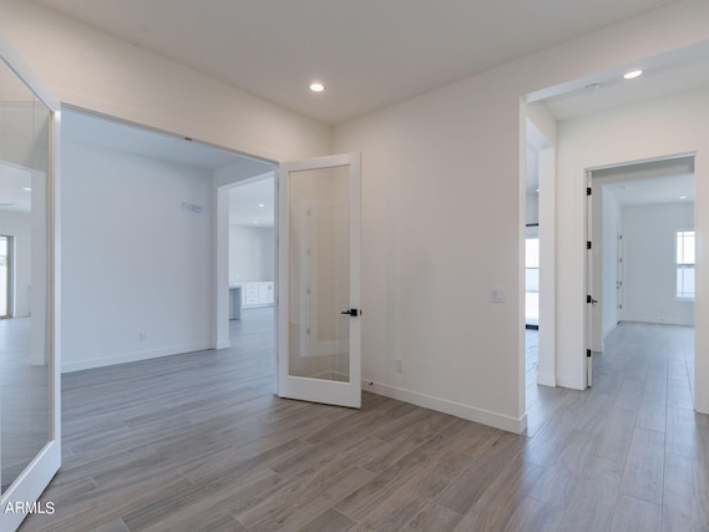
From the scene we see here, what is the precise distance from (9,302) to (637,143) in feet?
17.2

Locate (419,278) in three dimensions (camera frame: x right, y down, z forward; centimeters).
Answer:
(66, 13, 360)

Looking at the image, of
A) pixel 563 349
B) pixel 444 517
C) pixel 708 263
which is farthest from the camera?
pixel 563 349

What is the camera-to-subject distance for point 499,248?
3.06 m

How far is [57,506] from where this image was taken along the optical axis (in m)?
2.09

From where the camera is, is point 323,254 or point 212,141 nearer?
point 212,141

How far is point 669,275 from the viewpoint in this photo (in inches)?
340

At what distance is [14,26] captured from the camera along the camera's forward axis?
2283 mm

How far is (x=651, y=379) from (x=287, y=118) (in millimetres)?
5352

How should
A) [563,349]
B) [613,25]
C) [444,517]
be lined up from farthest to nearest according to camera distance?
[563,349]
[613,25]
[444,517]

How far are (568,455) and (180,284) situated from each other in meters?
5.62

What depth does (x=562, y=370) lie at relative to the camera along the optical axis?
406 cm

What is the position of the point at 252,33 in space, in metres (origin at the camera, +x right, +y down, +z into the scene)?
(-0.75, -1.73, 2.65)

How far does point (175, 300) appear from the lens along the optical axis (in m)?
5.80

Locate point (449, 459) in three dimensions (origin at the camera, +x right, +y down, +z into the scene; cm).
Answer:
(69, 139, 255)

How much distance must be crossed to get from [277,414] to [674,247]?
10200 mm

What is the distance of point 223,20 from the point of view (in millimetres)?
2524

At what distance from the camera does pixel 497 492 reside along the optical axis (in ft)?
7.08

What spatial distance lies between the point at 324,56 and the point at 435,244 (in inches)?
75.6

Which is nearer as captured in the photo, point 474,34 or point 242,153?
point 474,34

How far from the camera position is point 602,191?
5.65 meters

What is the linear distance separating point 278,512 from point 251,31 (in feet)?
10.5

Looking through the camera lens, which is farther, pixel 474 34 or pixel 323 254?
pixel 323 254
